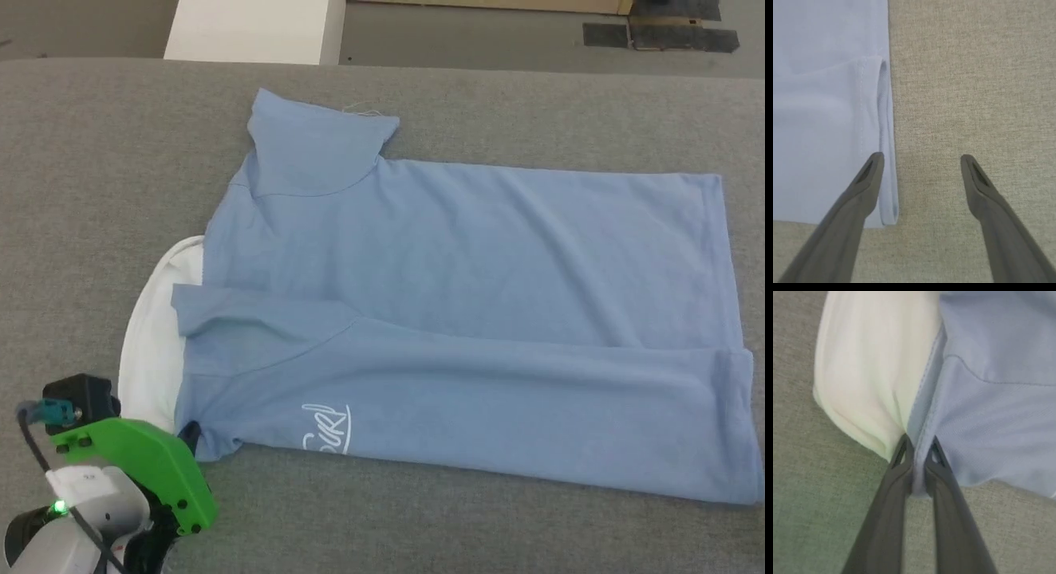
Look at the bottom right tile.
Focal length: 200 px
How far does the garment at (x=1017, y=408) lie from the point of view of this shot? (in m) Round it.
It's roughly 0.12 meters from the lens.

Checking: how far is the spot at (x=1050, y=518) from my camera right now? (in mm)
The spot at (x=1050, y=518) sits about 133 millimeters away.

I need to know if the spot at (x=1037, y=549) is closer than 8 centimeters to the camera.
No.

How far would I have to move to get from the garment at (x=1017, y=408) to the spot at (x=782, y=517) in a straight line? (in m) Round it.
Approximately 0.15 meters.

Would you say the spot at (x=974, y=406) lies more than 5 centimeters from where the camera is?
Yes.

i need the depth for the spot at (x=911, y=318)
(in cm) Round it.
Around 11 centimeters.

